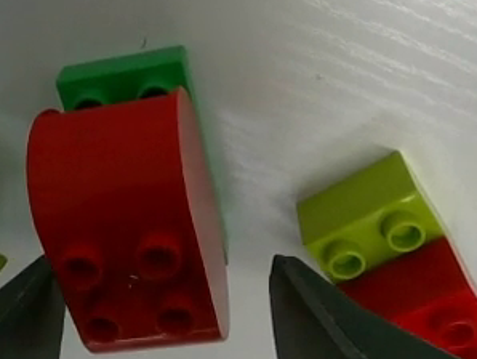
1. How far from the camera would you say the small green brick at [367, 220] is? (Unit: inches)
6.1 inches.
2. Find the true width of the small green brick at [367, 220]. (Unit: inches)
My estimate is 1.2 inches.
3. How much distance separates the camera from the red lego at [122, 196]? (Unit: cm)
Around 12.2 centimeters.
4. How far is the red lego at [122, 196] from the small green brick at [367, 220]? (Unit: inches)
I'd say 2.6 inches.
